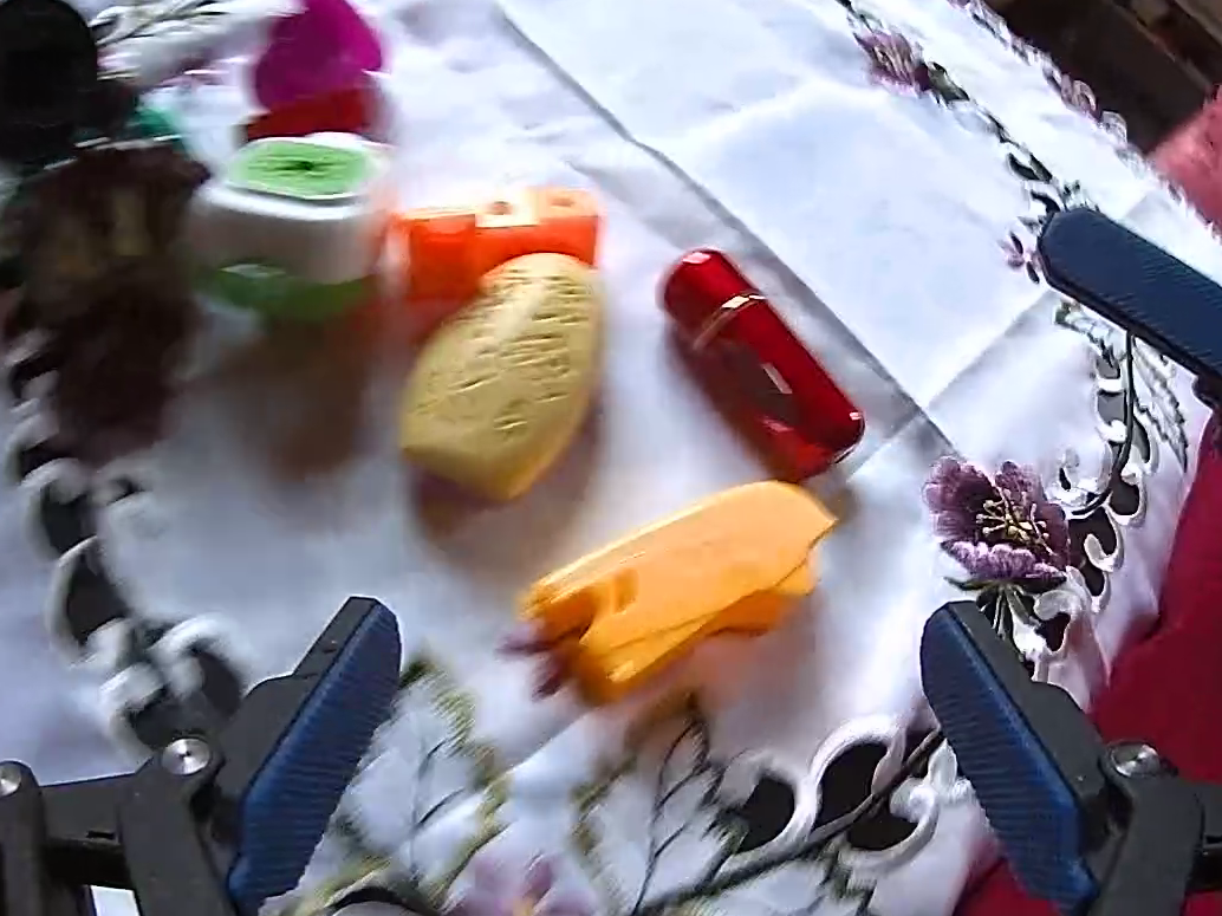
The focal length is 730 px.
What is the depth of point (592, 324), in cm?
18.7
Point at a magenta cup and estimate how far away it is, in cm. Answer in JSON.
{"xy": [316, 49], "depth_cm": 21.8}
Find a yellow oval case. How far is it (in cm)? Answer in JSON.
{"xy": [505, 374], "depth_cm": 16.8}
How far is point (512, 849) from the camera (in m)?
0.133
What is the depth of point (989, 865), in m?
0.155
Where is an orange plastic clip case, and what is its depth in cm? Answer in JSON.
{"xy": [681, 586], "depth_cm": 15.0}
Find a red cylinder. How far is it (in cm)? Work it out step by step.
Position in the image: (758, 362)
Edges: (671, 268), (834, 463)
Apparent span = sqrt((834 - 671)^2 + (463 - 268)^2) = 254 px
Real span: about 7.3 cm
Distance = focal length * real span / apparent span = 730 * 7.3 / 254 = 21.0 cm
